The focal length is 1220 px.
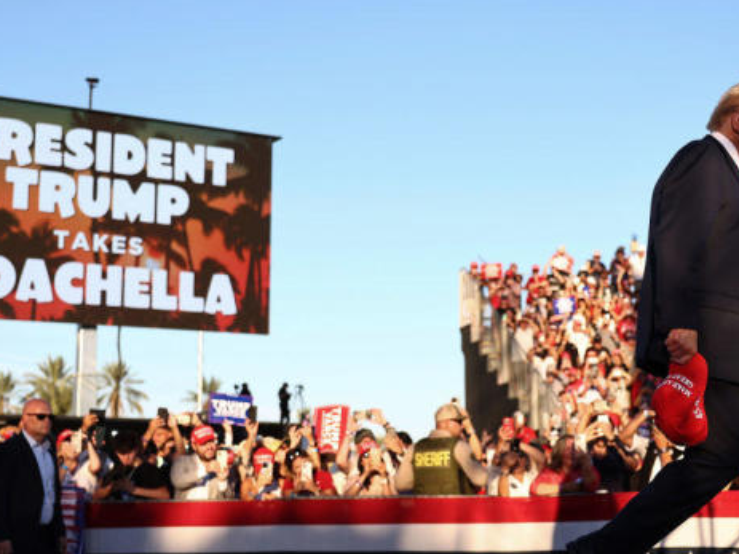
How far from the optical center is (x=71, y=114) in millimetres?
24690

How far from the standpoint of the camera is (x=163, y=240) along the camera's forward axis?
2522 centimetres

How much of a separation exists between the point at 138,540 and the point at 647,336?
539 centimetres

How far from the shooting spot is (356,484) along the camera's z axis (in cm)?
1214

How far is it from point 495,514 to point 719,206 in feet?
13.8

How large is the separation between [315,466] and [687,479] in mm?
9702

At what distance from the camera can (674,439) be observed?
3895mm

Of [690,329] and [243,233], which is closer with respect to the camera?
[690,329]

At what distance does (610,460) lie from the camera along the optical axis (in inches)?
441

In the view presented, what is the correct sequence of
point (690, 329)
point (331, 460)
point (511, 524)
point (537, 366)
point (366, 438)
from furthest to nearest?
point (537, 366) → point (331, 460) → point (366, 438) → point (511, 524) → point (690, 329)

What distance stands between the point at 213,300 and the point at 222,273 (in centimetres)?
60

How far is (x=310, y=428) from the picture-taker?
14052 mm

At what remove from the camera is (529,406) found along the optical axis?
2253 centimetres

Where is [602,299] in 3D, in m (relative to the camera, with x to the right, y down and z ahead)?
(4.86, 0.47, 25.36)

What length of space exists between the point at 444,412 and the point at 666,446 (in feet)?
6.50

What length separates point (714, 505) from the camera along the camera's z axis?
24.3 feet

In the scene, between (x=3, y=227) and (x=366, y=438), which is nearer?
(x=366, y=438)

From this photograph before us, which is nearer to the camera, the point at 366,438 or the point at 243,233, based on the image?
the point at 366,438

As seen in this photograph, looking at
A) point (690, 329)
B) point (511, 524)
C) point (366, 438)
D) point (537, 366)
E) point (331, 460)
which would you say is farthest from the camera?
point (537, 366)

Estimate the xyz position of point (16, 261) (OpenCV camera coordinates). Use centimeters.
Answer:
(-685, -31, 2377)

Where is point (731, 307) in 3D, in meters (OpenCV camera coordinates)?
(1.19, 0.10, 3.97)

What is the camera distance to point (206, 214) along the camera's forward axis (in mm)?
25679

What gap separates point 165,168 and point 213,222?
1.50 m
